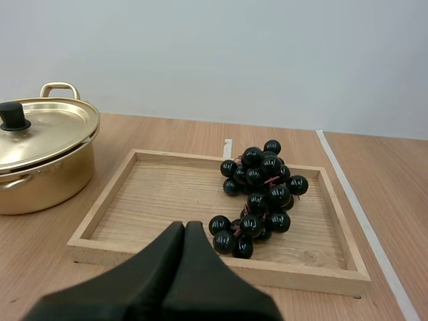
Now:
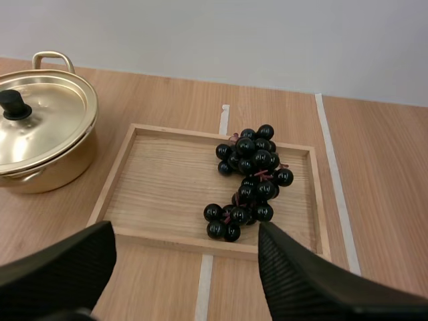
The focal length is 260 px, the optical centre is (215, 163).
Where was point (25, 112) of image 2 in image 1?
[23, 125]
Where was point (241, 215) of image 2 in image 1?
[253, 224]
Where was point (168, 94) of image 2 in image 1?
[171, 131]
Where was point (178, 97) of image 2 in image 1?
[181, 134]
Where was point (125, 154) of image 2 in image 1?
[122, 175]
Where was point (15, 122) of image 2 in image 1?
[11, 133]
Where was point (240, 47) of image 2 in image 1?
[240, 85]
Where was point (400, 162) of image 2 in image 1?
[418, 185]
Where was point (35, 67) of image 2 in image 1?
[43, 95]
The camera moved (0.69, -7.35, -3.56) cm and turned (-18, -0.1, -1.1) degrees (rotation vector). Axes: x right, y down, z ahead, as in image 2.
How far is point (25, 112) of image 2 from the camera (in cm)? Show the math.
Same point in image 1: (23, 125)
Lens distortion: small
Without the rotation = (23, 125) rotated by (18, 0.1, 1.1) degrees = (5, 30)
Disparity in y = 30 - 112 = -82 px
Pixels from centre = 30 - 163 = -133 px
Depth = (focal length * move down - pixels from centre * move ahead) / disparity = (260 * (-7.35) - (-133) * (-3.56)) / (-82) = (-1911 - 473.48) / (-82) = -2384.48 / (-82) = 29.1 cm
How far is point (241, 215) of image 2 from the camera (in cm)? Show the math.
Same point in image 1: (253, 224)
Lens distortion: small
Without the rotation = (253, 224) rotated by (18, 0.1, 1.1) degrees = (252, 142)
Disparity in y = 142 - 215 = -73 px
Pixels from centre = 142 - 163 = -21 px
Depth = (focal length * move down - pixels from centre * move ahead) / disparity = (260 * (-7.35) - (-21) * (-3.56)) / (-73) = (-1911 - 74.76) / (-73) = -1985.76 / (-73) = 27.2 cm
